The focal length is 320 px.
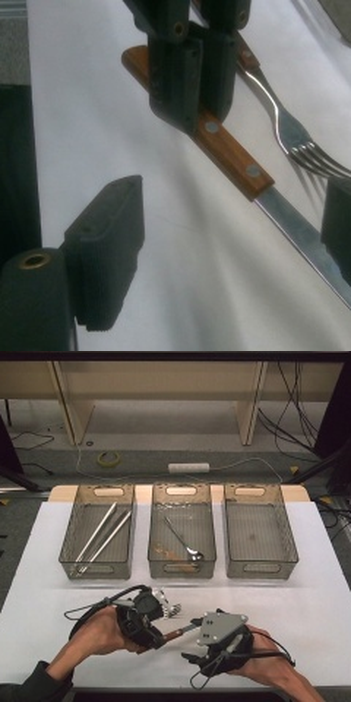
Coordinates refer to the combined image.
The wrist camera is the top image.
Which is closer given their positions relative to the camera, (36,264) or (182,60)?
(36,264)

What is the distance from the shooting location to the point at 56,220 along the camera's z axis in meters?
0.16

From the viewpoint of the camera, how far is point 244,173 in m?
0.13

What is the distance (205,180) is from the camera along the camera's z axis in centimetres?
17.9

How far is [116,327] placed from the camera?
140 millimetres

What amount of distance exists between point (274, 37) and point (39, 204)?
0.683ft

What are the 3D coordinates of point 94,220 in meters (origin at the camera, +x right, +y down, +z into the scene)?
(-0.018, 0.010, 0.074)

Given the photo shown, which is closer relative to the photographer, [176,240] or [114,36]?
[176,240]

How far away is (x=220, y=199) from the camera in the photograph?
174mm

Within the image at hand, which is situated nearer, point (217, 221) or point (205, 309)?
point (205, 309)

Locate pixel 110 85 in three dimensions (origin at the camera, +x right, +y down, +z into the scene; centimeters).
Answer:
(-4.0, -5.7, 20.5)

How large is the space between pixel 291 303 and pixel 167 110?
0.11 m

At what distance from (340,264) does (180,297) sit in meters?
0.08

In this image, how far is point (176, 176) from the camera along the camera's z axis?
0.18m

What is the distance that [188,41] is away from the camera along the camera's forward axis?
0.12m

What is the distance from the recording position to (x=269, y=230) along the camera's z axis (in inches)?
6.62

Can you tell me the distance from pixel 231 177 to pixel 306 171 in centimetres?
7.7

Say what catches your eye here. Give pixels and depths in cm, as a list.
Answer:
- knife blade (297, 231): 12.5 cm
